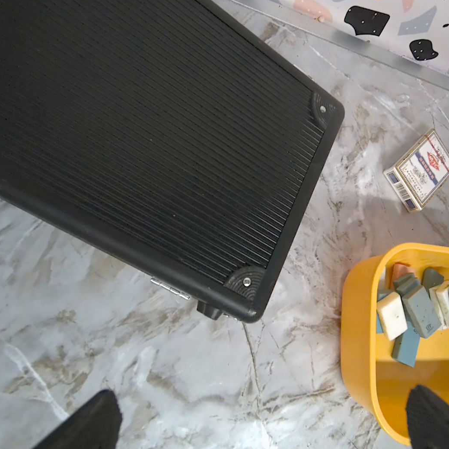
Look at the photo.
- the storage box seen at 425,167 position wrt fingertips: right: 194 mm, then up: 1 mm, then forward: 286 mm
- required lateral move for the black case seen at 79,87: left
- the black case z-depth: 196 mm
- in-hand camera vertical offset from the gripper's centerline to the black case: up: 84 mm
